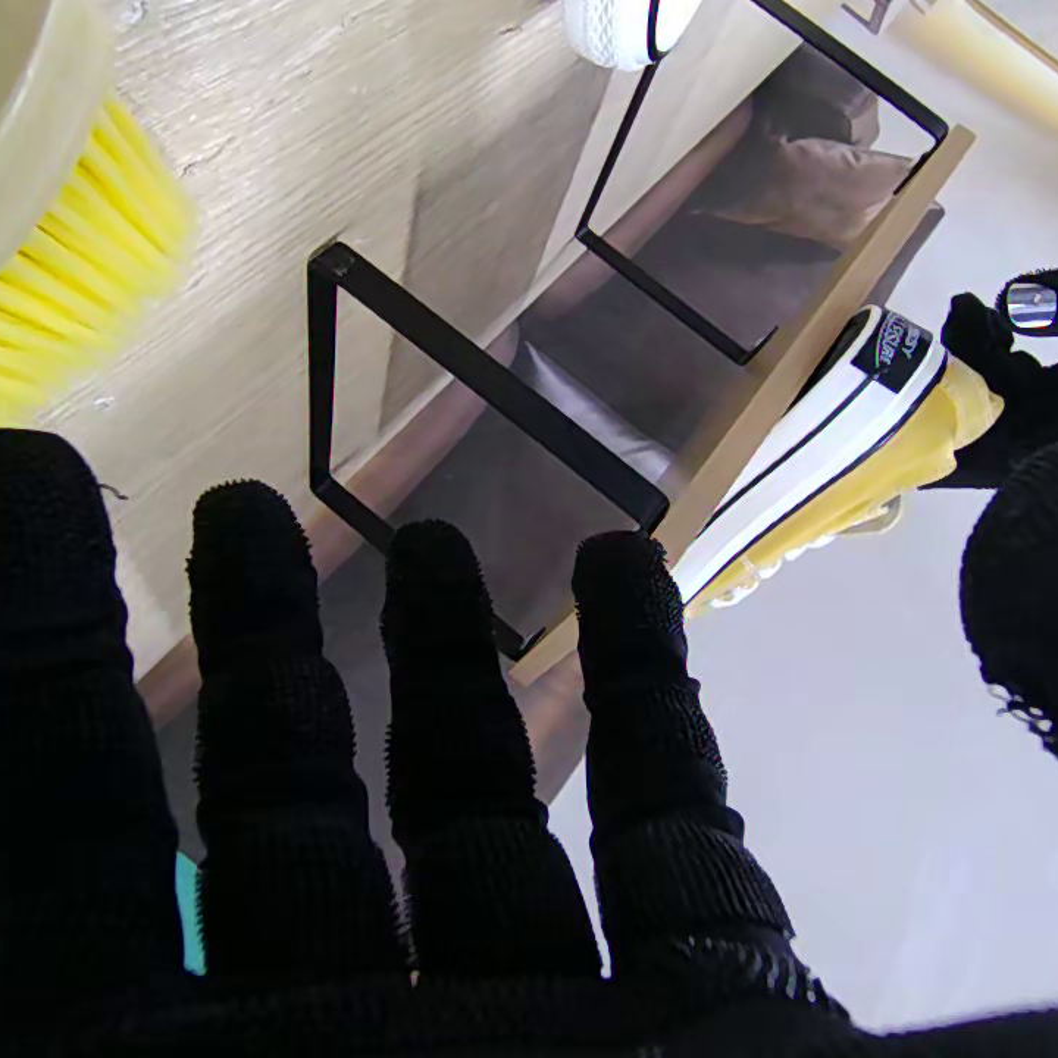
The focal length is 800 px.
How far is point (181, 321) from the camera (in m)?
0.246
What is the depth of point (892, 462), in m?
0.301
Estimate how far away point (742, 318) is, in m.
0.603
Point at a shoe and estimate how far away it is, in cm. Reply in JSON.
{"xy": [898, 406], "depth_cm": 29.1}
